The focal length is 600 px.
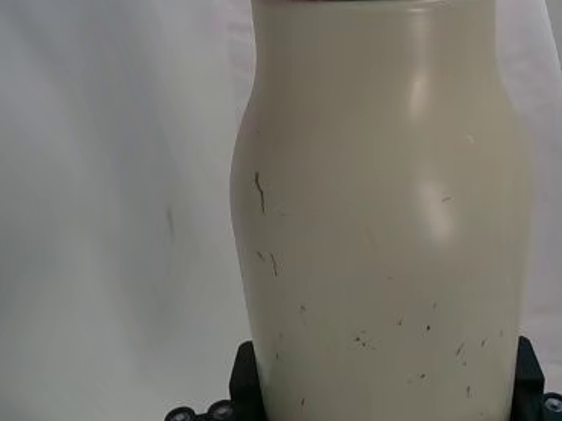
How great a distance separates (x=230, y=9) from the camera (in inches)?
23.53

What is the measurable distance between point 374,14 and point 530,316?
0.465 metres

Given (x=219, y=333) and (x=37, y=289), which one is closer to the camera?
(x=37, y=289)

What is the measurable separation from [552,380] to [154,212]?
0.365 metres

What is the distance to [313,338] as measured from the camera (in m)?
0.128

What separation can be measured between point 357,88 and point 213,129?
36.1 centimetres

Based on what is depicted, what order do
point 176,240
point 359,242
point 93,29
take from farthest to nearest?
point 176,240, point 93,29, point 359,242

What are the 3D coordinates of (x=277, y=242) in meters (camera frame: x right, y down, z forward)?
(-0.001, 0.006, 0.120)

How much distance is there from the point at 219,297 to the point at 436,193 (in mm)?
321

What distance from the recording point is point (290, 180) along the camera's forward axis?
0.373 feet

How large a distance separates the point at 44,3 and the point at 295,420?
7.66 inches

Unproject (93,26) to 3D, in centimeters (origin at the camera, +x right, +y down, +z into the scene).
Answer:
(-8.7, -8.6, 28.7)

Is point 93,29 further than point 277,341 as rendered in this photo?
Yes

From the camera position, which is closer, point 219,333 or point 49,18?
point 49,18

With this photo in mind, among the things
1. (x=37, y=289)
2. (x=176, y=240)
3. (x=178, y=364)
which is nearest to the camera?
(x=37, y=289)

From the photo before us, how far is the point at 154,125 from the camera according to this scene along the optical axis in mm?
345

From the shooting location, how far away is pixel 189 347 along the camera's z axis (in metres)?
0.348

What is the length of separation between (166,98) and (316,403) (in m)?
0.270

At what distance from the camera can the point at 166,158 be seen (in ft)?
1.172

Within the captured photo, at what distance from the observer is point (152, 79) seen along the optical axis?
352 millimetres

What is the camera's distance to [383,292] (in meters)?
0.116

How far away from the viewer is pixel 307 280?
0.121 meters

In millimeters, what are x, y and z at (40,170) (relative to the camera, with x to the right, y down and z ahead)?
(-88, -15, 232)
